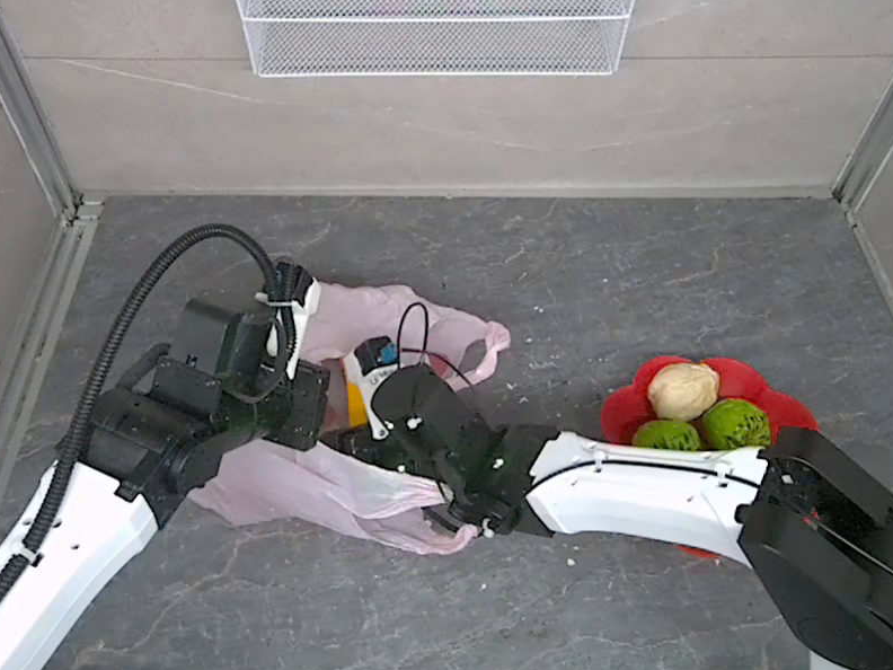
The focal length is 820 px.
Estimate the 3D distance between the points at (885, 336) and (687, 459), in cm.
68.1
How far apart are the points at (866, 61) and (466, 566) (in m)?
0.836
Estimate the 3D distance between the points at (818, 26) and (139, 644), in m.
1.077
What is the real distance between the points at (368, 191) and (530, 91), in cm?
28.6
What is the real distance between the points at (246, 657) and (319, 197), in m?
0.642
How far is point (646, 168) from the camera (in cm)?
124.3
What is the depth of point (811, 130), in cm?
118.7
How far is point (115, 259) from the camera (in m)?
1.161
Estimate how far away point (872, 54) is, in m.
1.091
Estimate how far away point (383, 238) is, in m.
1.186
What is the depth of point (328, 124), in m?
1.171
